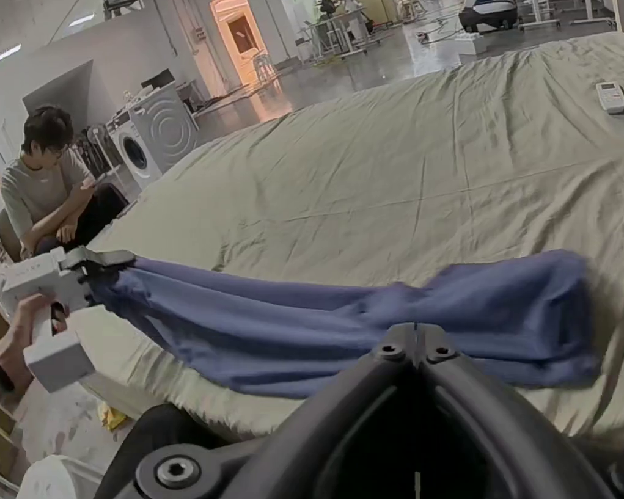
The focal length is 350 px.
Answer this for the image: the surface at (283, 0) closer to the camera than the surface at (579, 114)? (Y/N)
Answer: N
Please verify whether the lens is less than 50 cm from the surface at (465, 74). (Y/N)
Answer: N
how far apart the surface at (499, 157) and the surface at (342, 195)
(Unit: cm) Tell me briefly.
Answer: Somewhere around 28.6 cm.
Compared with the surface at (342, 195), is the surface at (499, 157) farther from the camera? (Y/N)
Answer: N
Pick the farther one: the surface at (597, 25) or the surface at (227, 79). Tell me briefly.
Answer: The surface at (227, 79), it's more distant.
